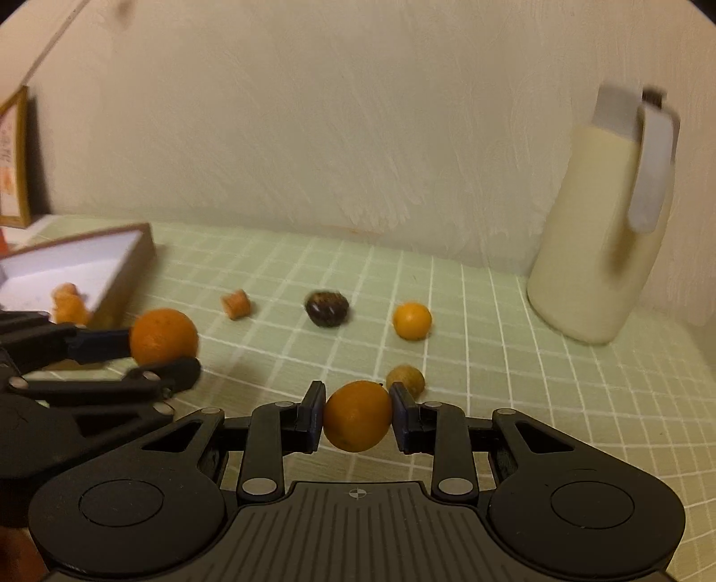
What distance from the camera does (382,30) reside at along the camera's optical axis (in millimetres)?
284

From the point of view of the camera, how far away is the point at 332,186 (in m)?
0.417

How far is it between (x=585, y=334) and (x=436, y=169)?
25.6cm

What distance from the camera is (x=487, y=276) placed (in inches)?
15.55

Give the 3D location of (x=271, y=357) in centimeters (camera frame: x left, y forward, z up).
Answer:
(7.1, 26.7, -4.0)

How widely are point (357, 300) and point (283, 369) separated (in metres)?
0.112

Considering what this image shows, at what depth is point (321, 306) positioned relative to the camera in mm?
292

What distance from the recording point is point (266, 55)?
0.321 meters

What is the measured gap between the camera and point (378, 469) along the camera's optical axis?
7.77 inches

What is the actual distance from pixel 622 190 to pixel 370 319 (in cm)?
26.8

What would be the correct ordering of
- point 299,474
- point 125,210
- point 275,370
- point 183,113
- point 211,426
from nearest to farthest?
point 211,426 < point 299,474 < point 275,370 < point 183,113 < point 125,210

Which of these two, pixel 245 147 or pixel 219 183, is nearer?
pixel 245 147

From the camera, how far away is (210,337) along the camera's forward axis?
0.277m

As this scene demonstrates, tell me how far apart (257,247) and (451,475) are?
392mm

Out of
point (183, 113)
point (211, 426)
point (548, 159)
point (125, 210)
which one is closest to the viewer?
point (211, 426)

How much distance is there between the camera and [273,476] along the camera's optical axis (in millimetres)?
61

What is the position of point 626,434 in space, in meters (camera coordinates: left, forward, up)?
(-0.242, 0.213, -0.112)

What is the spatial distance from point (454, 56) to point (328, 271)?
295mm

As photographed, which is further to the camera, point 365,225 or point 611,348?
point 365,225

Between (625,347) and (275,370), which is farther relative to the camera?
(625,347)

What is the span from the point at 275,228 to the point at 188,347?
1.083 ft

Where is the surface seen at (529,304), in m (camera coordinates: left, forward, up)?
(-0.200, 0.355, 0.006)

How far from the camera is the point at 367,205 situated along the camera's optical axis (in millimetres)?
422
